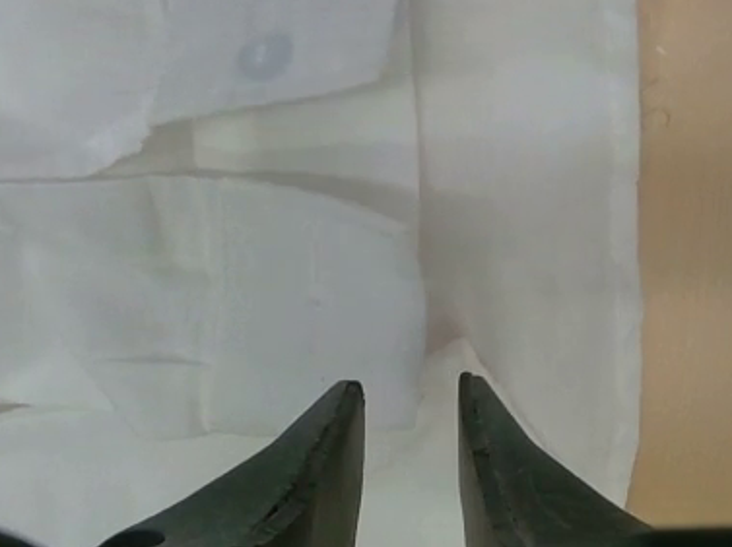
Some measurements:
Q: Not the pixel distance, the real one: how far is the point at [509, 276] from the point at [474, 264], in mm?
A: 10
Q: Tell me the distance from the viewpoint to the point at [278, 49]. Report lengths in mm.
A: 191
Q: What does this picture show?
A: It shows pale, thin fabric lying in overlapping layers on a light brown surface, with two dark gripper fingers reaching in from the bottom.
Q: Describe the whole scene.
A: Whitish cloth, possibly a garment, covers most of the view in folded and overlapping layers, with a round button-like spot near the top. A strip of tan, wood-like surface shows along the right side. Two dark gripper fingers come in at the bottom.
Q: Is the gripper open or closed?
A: It is open.
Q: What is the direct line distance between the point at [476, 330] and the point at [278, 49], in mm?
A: 88
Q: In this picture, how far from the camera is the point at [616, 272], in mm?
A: 197
